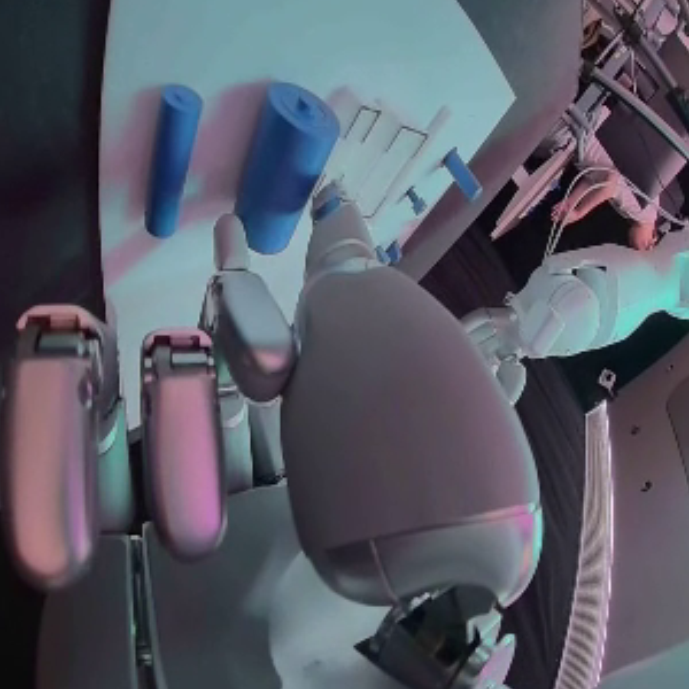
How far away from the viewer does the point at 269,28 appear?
0.281 ft

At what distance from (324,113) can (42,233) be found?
0.123 m

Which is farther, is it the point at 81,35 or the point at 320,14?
the point at 320,14

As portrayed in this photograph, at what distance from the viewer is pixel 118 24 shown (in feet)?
0.169

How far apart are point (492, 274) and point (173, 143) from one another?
8.109ft

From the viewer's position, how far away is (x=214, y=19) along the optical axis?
0.231 feet

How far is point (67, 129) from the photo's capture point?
0.208ft

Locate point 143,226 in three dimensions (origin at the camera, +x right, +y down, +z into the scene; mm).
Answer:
(-90, -42, 115)

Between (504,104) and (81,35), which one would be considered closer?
(81,35)

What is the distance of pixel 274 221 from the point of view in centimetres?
12.8

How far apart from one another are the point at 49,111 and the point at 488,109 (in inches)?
13.61

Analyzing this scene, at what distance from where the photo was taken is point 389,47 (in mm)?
128

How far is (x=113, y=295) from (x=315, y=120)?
0.124 meters

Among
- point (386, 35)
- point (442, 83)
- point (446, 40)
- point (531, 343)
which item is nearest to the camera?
point (386, 35)

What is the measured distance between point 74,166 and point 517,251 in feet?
8.726

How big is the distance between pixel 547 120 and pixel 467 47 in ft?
1.587

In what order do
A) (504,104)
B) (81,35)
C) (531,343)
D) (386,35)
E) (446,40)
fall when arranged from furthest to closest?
1. (531,343)
2. (504,104)
3. (446,40)
4. (386,35)
5. (81,35)

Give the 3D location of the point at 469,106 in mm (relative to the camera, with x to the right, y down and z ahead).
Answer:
(118, -166, 233)

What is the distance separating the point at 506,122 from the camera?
13.47 inches

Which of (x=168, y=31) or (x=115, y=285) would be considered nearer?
(x=168, y=31)

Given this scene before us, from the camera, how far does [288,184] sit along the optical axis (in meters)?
0.116

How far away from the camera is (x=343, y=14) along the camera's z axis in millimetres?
99

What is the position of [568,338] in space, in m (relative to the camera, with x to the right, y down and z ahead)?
(0.303, 0.001, 0.362)
